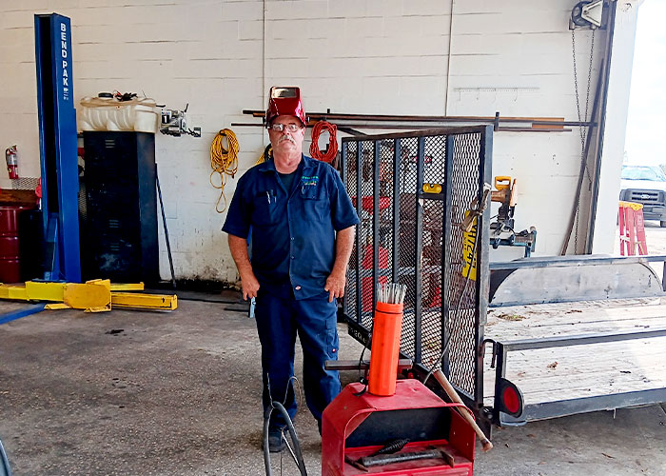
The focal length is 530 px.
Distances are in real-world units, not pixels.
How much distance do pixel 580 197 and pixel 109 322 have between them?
4831 millimetres

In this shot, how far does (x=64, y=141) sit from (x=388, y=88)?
3.37 metres

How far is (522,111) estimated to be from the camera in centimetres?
545

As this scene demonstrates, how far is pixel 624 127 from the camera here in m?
5.33

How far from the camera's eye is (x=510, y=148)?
18.2 feet

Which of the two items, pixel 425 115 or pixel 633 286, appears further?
pixel 425 115

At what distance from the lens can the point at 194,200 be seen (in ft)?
20.1

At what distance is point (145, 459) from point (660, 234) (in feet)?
35.4

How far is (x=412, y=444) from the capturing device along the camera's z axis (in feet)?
5.17

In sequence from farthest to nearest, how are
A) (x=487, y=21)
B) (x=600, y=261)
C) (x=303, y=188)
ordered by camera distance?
(x=487, y=21) → (x=600, y=261) → (x=303, y=188)

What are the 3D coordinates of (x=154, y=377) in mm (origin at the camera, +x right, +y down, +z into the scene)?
(-1194, 933, 3516)

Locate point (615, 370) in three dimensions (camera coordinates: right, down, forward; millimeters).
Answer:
(1437, 676, 2676)

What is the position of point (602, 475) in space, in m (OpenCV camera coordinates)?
(1.25, 1.10, 2.43)

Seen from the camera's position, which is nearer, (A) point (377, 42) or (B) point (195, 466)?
(B) point (195, 466)

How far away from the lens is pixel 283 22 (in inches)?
226

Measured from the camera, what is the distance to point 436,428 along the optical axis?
1600mm

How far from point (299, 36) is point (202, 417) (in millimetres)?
4243

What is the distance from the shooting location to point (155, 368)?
12.0 ft

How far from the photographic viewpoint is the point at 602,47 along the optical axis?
5254 millimetres

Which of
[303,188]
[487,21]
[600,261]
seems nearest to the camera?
[303,188]

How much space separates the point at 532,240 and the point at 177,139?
13.2 feet

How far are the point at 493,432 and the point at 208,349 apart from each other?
2.22 m
